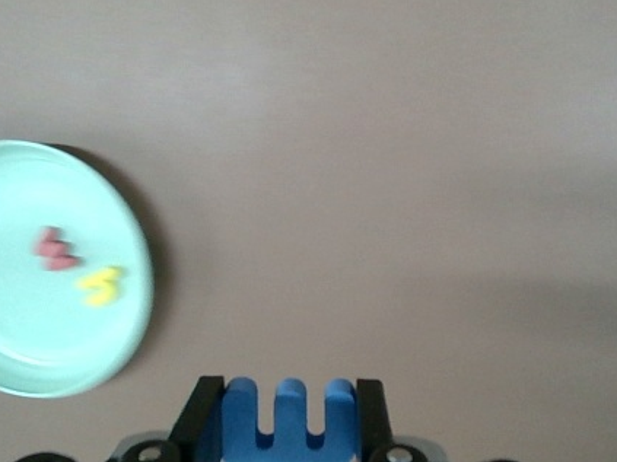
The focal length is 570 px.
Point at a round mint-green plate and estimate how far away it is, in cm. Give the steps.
Location: (13, 322)
Edges: (16, 393), (35, 143)
Apparent size = √((35 − 16)² + (393 − 143)²) = 251 px
Actual size ≈ 19.8 cm
Depth = focal length × actual size ÷ apparent size = 570 × 19.8 ÷ 251 = 45.0 cm
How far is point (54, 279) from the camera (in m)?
0.445
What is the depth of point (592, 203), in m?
0.387
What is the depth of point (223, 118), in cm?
41.2
